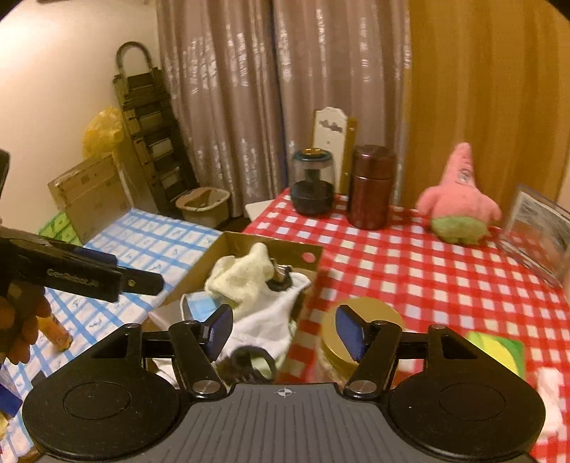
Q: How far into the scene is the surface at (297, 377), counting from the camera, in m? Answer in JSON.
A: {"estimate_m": 0.353}
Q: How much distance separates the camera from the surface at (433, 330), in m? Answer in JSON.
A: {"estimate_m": 0.081}
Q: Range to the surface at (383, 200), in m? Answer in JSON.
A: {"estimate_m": 0.606}
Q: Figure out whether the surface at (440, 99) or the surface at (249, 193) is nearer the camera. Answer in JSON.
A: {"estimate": "surface at (440, 99)"}
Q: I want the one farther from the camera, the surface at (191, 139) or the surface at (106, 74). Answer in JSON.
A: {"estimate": "surface at (191, 139)"}
